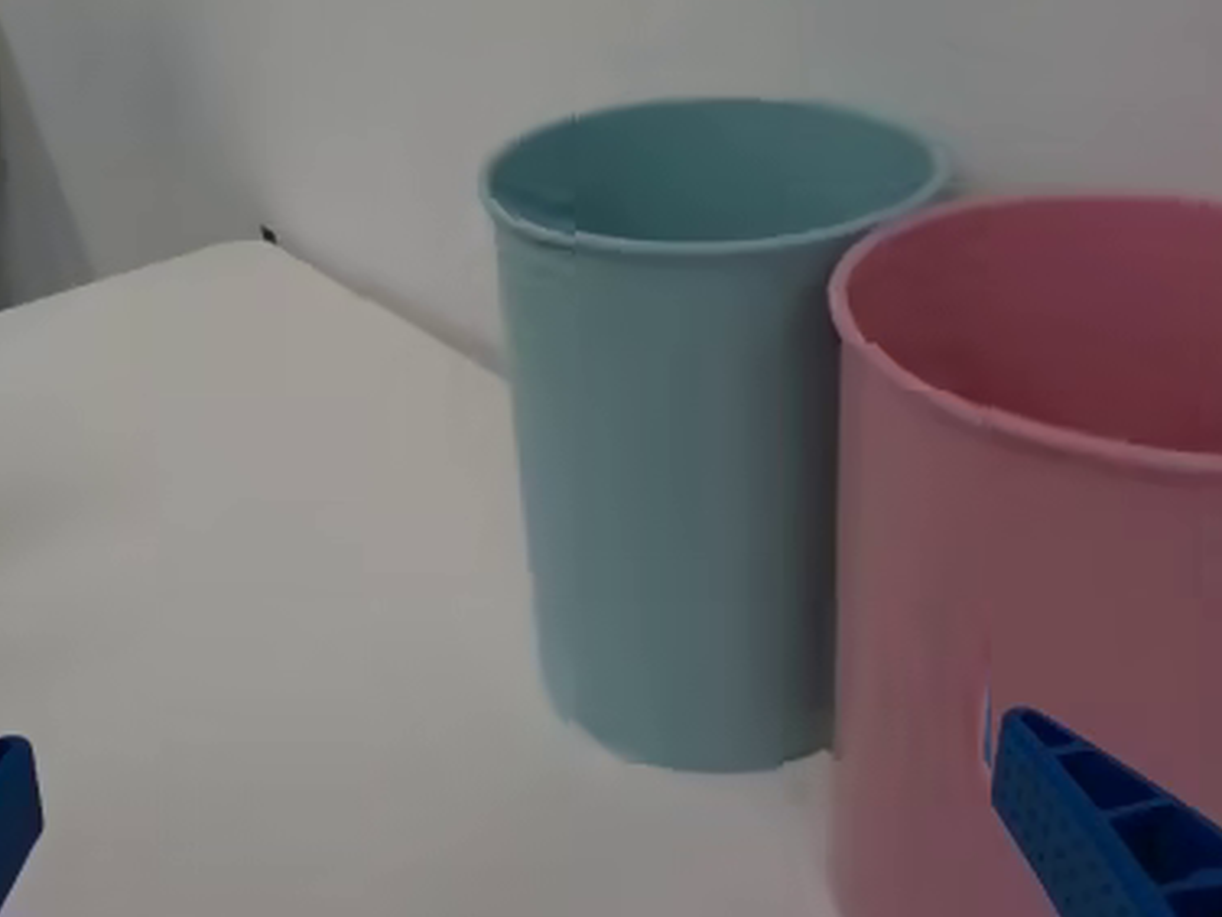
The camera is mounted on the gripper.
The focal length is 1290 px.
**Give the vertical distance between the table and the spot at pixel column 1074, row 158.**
about 22.0 centimeters

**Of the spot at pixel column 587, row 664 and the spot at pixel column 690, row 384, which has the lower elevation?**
the spot at pixel column 587, row 664

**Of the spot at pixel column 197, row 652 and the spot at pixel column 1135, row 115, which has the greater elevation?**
the spot at pixel column 1135, row 115

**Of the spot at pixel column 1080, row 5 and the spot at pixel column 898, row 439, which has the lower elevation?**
the spot at pixel column 898, row 439

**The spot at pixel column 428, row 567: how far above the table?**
about 0.0 centimeters

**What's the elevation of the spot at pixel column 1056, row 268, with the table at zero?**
about 20.0 centimeters

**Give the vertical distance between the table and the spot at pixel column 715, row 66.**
about 22.3 centimeters

